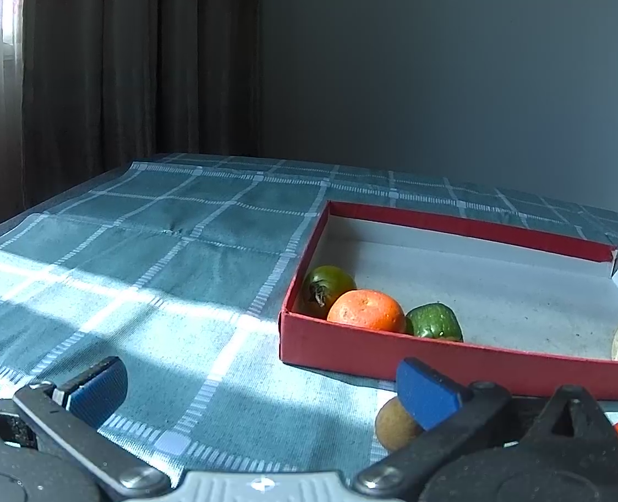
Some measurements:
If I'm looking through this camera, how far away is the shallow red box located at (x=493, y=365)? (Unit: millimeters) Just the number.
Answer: 194
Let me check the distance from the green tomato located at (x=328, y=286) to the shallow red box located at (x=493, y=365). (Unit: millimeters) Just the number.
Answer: 109
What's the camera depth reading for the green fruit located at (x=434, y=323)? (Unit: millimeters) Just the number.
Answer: 217
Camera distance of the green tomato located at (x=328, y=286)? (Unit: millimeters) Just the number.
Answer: 248
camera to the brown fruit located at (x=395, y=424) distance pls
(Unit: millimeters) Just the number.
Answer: 161
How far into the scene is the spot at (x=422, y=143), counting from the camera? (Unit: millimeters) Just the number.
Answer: 1190
